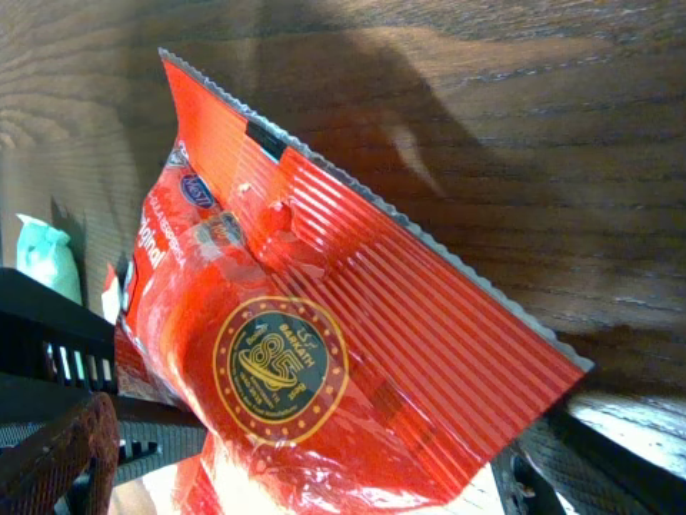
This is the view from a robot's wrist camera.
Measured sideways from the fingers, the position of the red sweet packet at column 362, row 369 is 0.6 in to the right.
